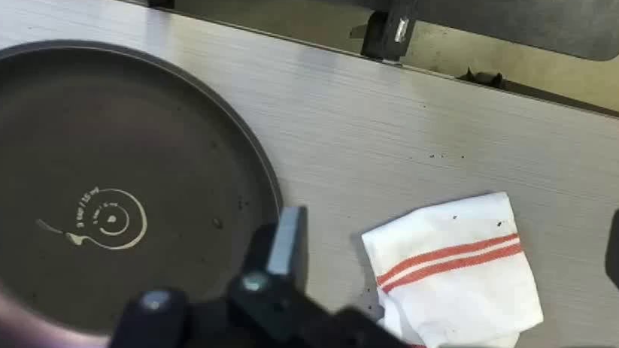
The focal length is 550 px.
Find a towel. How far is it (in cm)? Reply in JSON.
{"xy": [461, 276], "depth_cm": 52.8}
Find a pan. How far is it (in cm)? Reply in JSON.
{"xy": [74, 194], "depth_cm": 48.2}
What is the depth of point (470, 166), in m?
0.523
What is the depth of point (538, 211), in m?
0.542
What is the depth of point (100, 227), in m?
0.492
